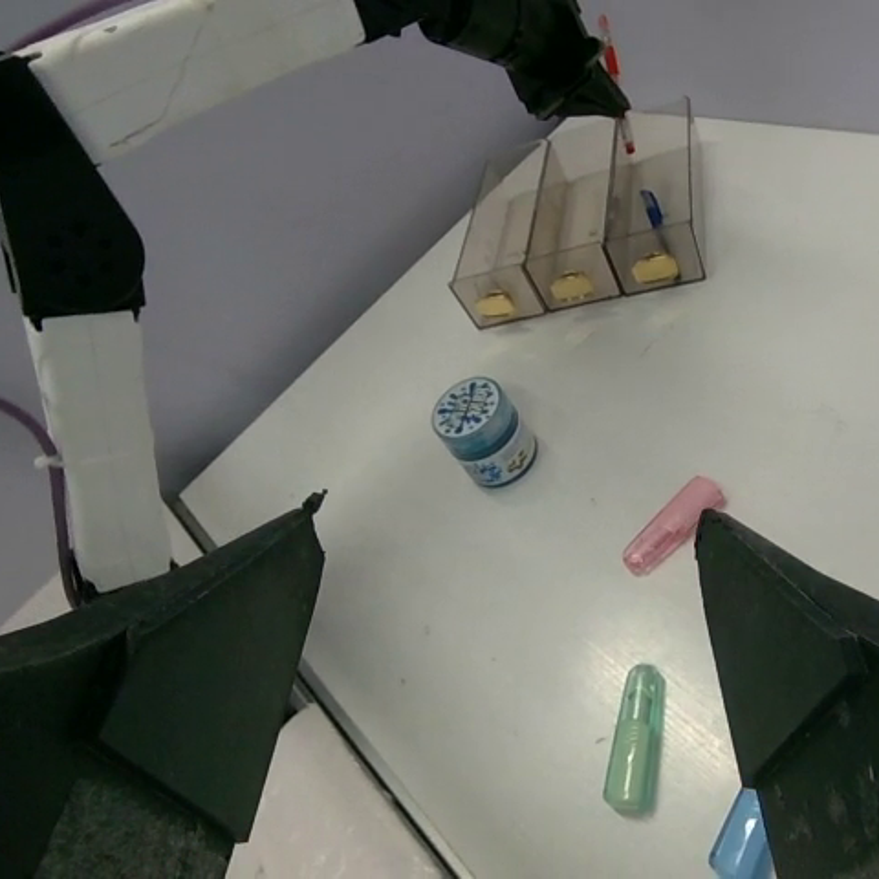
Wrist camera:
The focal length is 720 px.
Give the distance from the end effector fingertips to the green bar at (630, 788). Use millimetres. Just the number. 325
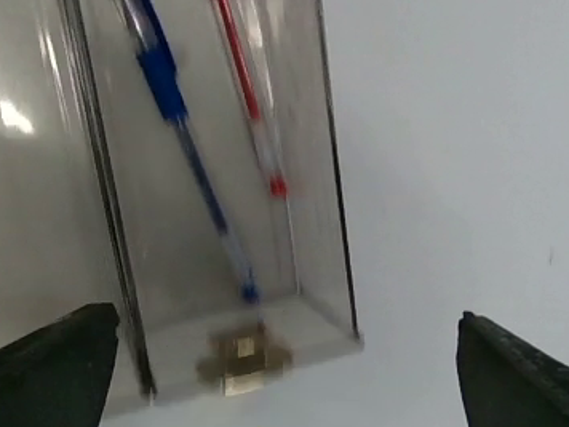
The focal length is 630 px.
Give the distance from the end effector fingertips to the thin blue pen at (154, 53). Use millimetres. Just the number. 137
